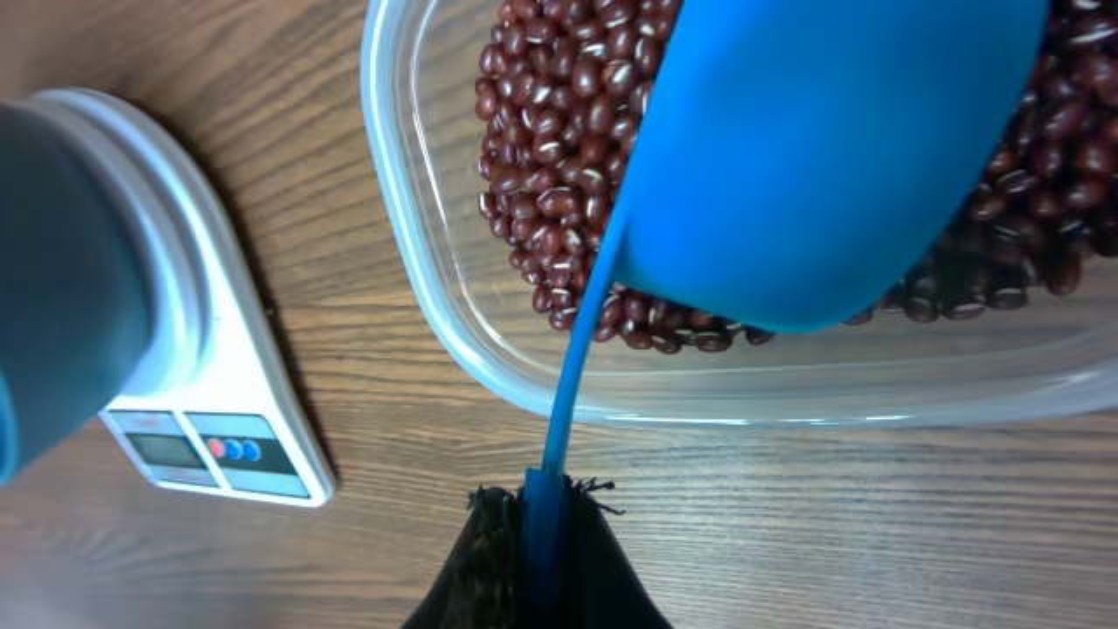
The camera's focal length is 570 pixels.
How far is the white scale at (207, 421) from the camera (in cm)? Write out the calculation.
Real size: about 21.5 cm
Edges: (71, 90), (237, 496)
Apparent size = sqrt((237 - 71)^2 + (496 - 90)^2) = 439 px
Depth = focal length * real size / apparent size = 570 * 21.5 / 439 = 27.9 cm
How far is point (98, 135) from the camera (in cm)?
22.8
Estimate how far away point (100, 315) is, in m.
0.209
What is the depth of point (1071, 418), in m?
0.160
